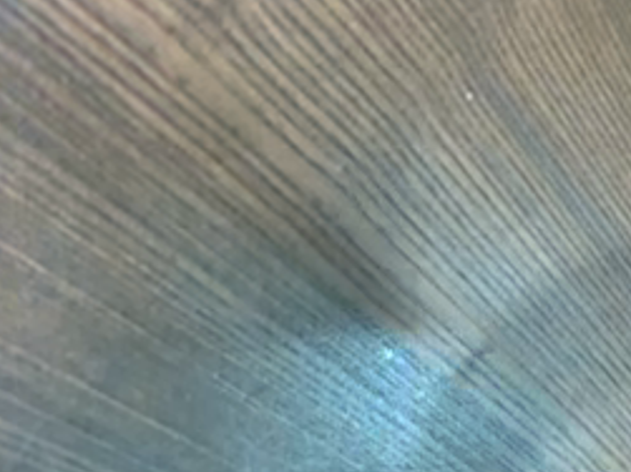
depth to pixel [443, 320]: 20 centimeters
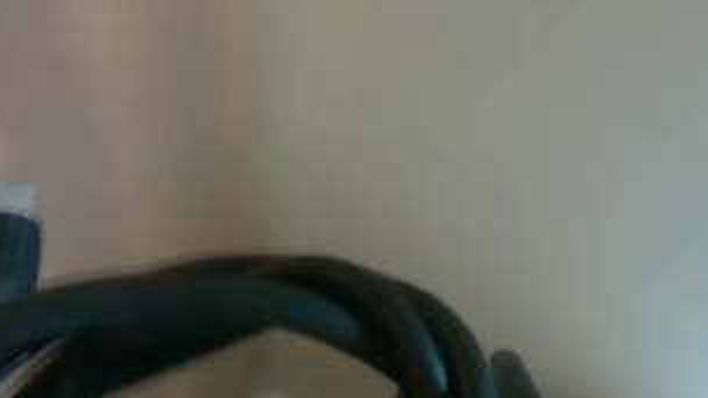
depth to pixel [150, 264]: 54 centimeters
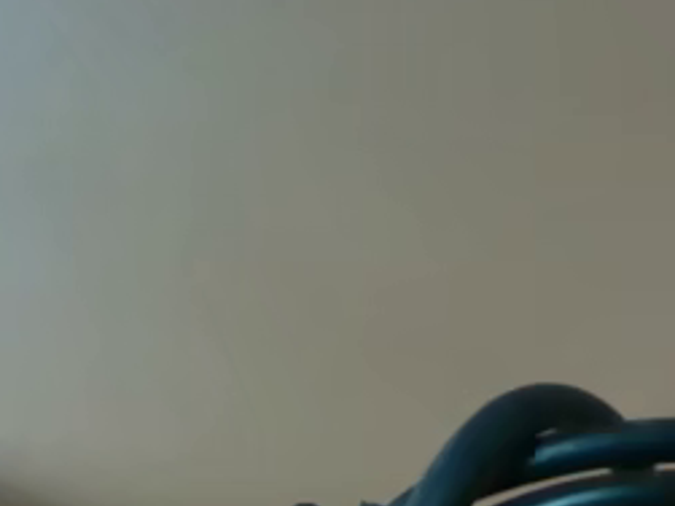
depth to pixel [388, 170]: 56 centimeters
